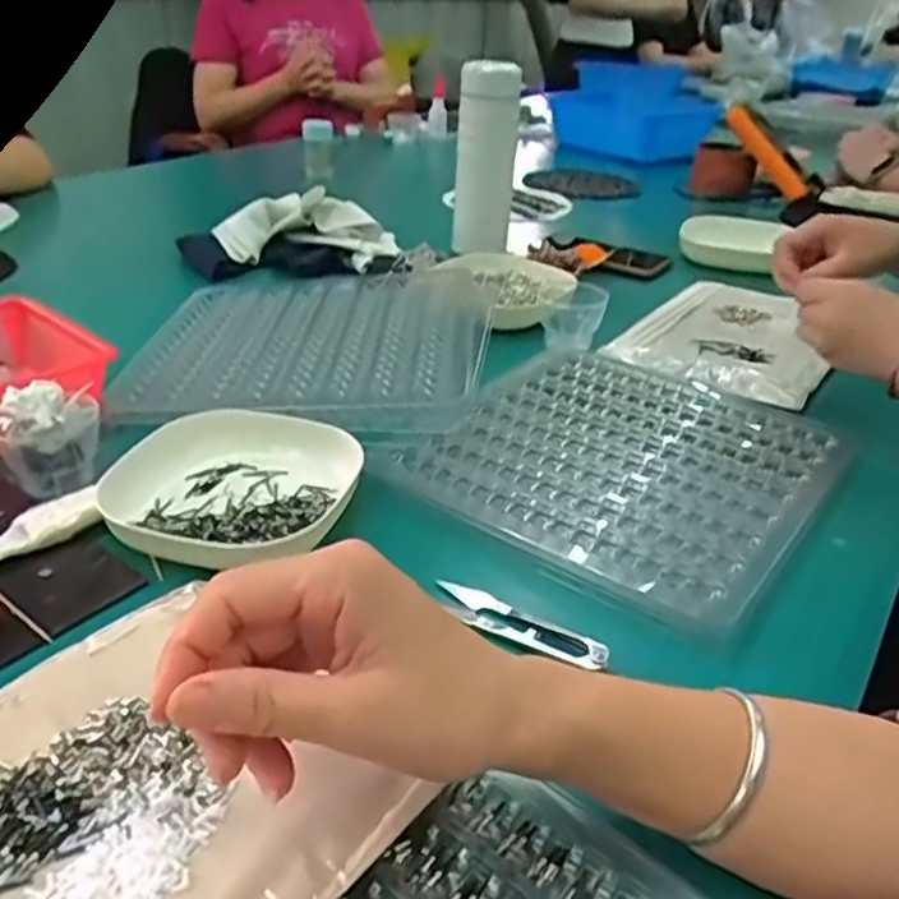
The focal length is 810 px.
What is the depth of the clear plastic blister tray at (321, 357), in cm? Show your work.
Edges: (109, 384), (478, 382)
Physical size: about 31.5 cm
Apparent size = sqrt((478 - 109)^2 + (384 - 382)^2) = 369 px
Distance from the camera = focal length * physical size / apparent size = 810 * 31.5 / 369 = 69.1 cm
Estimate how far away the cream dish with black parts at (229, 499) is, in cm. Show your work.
Edges: (102, 476), (346, 508)
Physical size: about 15.4 cm
Apparent size = sqrt((346 - 102)^2 + (508 - 476)^2) = 246 px
Distance from the camera = focal length * physical size / apparent size = 810 * 15.4 / 246 = 50.7 cm
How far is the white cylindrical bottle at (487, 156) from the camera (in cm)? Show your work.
Edges: (493, 60), (480, 251)
Physical size: about 22.7 cm
Apparent size = sqrt((493 - 480)^2 + (251 - 60)^2) = 191 px
Distance from the camera = focal length * physical size / apparent size = 810 * 22.7 / 191 = 96.3 cm
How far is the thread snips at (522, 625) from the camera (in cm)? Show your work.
Edges: (436, 584), (608, 661)
Physical size: about 9.9 cm
Apparent size = sqrt((608 - 436)^2 + (661 - 584)^2) = 188 px
Distance from the camera = focal length * physical size / apparent size = 810 * 9.9 / 188 = 42.7 cm
